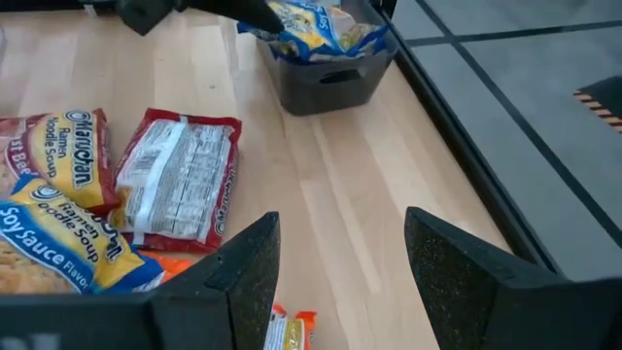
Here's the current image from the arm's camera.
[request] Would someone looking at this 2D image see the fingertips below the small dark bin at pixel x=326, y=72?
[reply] yes
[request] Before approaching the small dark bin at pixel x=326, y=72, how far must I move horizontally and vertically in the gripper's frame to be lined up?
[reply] right by 0.5 cm; up by 3.8 cm
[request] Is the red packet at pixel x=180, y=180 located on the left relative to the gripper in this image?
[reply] yes
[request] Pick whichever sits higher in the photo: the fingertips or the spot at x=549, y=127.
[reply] the spot at x=549, y=127
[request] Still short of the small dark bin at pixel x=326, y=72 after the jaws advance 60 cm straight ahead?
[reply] no
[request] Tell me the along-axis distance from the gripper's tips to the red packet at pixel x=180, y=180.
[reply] 17.3 cm
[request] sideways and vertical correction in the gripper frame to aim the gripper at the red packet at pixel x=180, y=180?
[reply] left by 13.2 cm; down by 5.3 cm
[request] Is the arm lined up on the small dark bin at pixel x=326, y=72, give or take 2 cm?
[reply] no
